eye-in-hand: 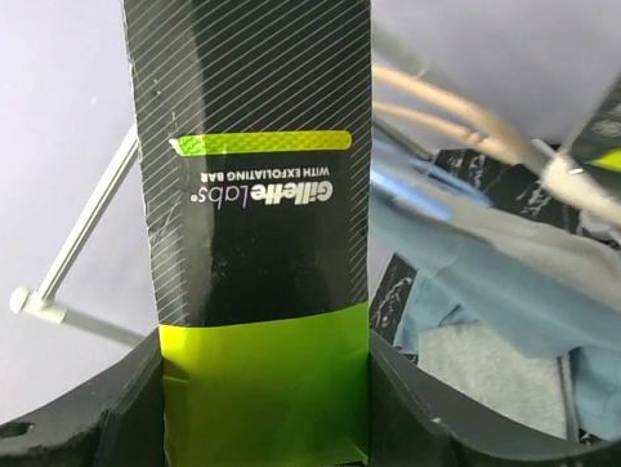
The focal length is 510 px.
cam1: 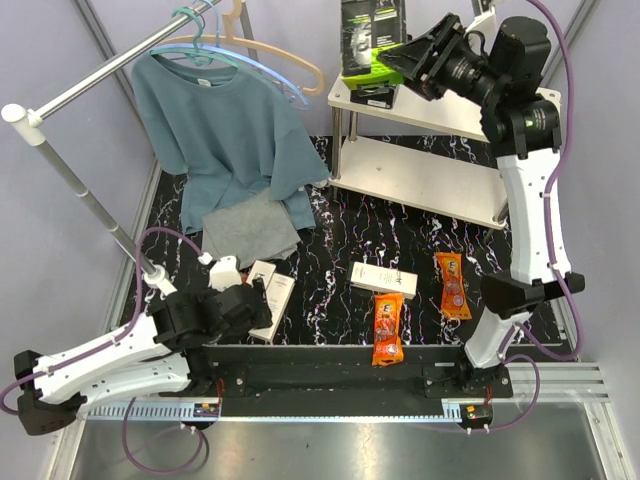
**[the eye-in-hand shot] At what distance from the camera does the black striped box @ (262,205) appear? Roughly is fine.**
10 centimetres

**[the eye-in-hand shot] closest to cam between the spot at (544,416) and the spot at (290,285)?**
the spot at (290,285)

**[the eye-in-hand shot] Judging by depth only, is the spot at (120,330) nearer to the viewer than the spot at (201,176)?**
no

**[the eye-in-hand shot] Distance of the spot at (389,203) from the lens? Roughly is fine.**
37 centimetres

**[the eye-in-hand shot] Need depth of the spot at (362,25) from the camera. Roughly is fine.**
11 centimetres

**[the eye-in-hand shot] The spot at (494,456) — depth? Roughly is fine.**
6 centimetres

